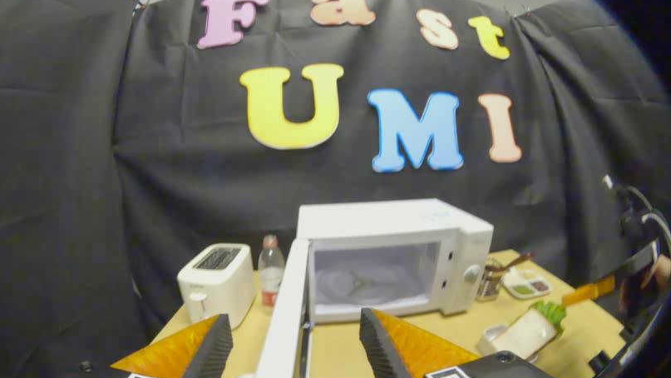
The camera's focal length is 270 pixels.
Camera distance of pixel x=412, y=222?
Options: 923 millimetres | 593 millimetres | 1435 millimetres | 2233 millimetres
593 millimetres
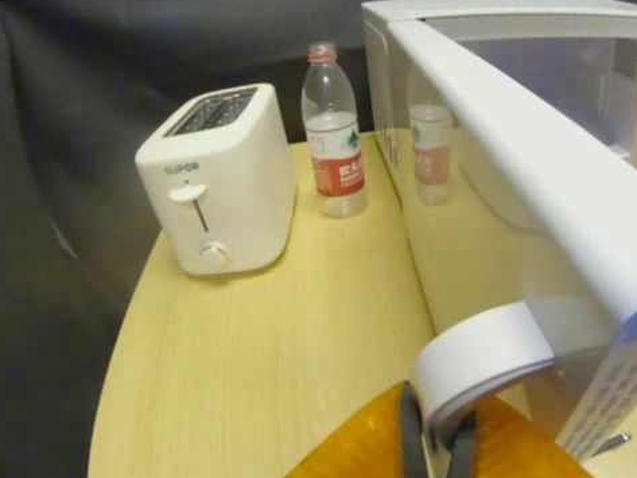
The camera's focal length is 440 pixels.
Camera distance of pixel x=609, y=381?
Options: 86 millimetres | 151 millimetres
86 millimetres
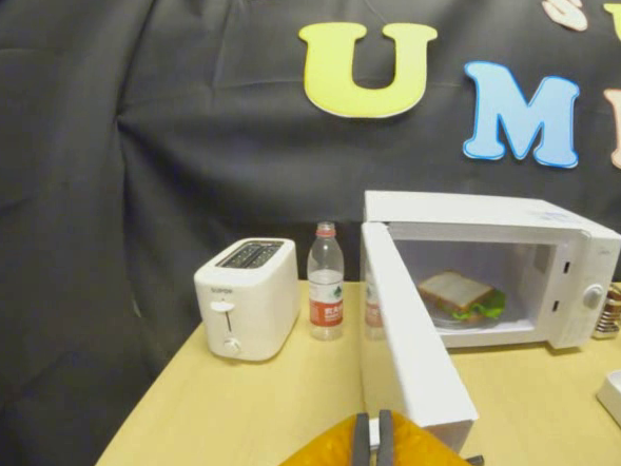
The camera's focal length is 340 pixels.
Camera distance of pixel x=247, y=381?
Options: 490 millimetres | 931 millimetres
490 millimetres
